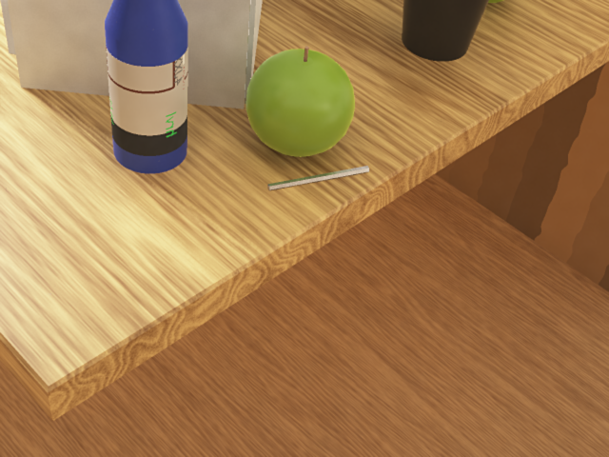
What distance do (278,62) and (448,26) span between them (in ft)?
0.567

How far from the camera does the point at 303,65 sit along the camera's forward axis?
56.3 cm

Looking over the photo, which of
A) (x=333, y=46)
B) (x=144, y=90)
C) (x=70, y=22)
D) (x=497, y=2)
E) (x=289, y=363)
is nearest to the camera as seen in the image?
(x=144, y=90)

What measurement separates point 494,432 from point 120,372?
3.530 feet

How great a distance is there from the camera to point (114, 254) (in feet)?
1.716

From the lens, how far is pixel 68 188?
559 millimetres

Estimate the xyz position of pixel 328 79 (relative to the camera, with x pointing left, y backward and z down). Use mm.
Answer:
(-15, -563, -95)

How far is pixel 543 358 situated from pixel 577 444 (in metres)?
0.174

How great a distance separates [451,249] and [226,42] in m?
1.211

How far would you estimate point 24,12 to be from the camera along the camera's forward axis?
0.585 meters

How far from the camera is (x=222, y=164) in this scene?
0.590m

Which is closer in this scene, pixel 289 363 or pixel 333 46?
pixel 333 46

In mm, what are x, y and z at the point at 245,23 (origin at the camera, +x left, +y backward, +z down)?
(39, -586, -136)

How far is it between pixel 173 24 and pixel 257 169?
0.119 meters

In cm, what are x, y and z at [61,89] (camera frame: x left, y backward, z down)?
(17.2, -62.8, -9.9)

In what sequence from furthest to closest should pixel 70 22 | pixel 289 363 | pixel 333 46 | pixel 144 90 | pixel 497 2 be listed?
1. pixel 289 363
2. pixel 497 2
3. pixel 333 46
4. pixel 70 22
5. pixel 144 90

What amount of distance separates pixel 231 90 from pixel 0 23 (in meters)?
0.201

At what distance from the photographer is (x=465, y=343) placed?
1581 millimetres

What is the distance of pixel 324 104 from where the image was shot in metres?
0.559

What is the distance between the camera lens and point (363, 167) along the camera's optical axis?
596 mm

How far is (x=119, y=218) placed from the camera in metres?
0.545

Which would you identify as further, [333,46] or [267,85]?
[333,46]
